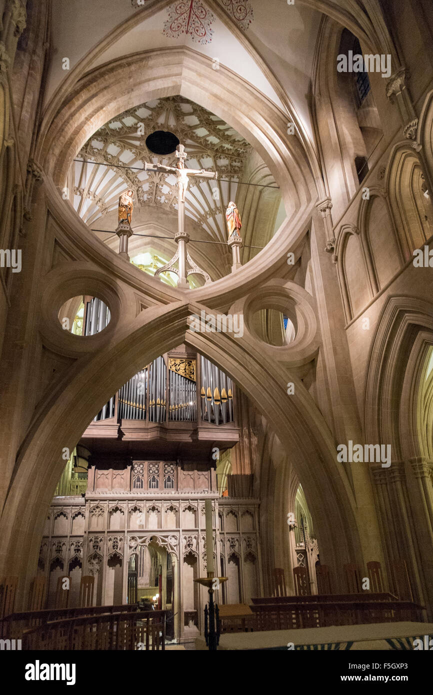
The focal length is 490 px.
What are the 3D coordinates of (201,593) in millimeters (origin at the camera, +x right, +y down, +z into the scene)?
(-344, 5737, 11531)

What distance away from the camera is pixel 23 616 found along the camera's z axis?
5914mm

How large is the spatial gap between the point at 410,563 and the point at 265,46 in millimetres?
11449

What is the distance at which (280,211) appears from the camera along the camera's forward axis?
1744 centimetres

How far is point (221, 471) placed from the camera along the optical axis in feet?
68.5

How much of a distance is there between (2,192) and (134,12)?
20.8 feet

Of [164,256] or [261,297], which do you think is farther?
[164,256]

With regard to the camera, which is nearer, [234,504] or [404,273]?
[404,273]

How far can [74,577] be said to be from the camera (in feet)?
37.7

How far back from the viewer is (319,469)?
8.93 metres

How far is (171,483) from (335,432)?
5.78 m

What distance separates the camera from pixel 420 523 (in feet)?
25.1

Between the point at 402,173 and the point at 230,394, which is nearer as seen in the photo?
the point at 402,173

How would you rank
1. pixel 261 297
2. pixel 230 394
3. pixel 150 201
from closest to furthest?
pixel 261 297 → pixel 230 394 → pixel 150 201

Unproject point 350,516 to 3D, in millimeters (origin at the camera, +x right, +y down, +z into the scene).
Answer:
(2231, 2805, 8227)

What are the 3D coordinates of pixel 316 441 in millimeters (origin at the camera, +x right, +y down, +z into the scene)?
(1842, 1740, 9141)

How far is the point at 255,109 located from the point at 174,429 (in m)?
8.29

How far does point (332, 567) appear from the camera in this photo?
8305 mm

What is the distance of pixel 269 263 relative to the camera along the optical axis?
36.0 feet

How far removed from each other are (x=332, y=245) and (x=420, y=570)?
635 centimetres

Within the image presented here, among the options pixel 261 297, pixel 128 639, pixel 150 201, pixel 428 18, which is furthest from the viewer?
pixel 150 201

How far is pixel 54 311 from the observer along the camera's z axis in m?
9.56

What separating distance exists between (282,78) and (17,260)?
25.6 feet
